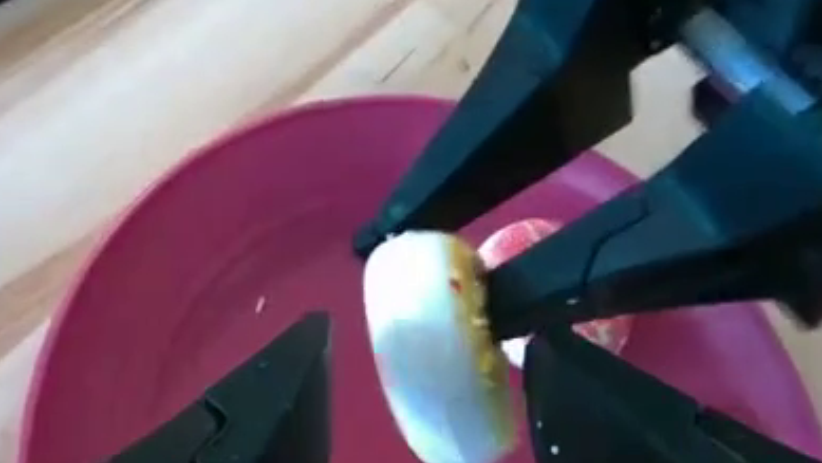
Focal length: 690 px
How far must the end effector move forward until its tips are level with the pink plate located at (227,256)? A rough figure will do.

3 inches

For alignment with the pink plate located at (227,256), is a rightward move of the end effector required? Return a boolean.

False

